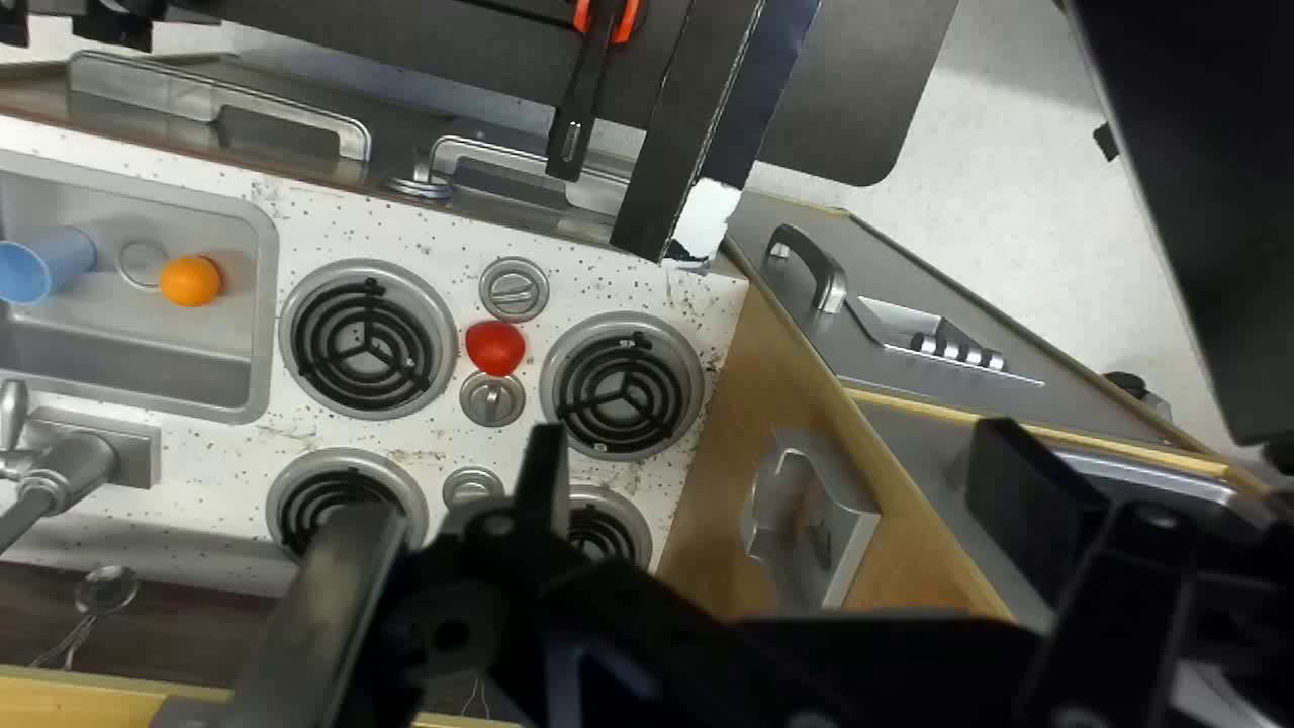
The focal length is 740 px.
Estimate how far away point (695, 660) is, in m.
0.079
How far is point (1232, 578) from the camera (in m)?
0.110
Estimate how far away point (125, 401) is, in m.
0.581
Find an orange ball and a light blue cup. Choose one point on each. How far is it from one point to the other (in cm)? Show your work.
Orange ball: at (190, 274), depth ≈ 58.1 cm
Light blue cup: at (42, 261), depth ≈ 54.3 cm
Gap across the image ≈ 8.5 cm
Depth gap = 58.1 − 54.3 = 3.8 cm
Straight-line distance = √(gap across the image² + depth gap²) = √(8.5² + 3.8²) = 9.3 cm
